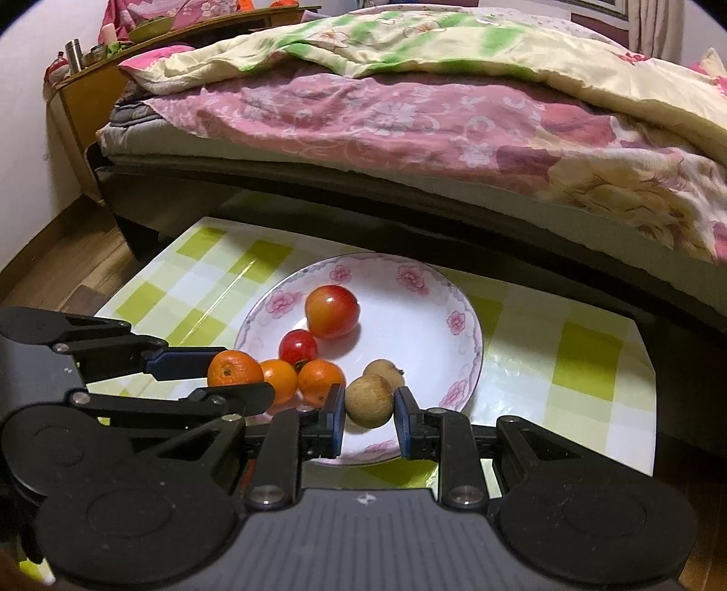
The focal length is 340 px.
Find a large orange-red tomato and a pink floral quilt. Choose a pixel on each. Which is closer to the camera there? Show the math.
Large orange-red tomato: at (331, 306), depth ≈ 25.3 cm
Pink floral quilt: at (526, 138), depth ≈ 19.4 cm
Depths: 19.4 < 25.3
Closer: pink floral quilt
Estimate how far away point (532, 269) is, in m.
0.250
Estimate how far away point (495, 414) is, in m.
0.223
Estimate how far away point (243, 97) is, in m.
0.307
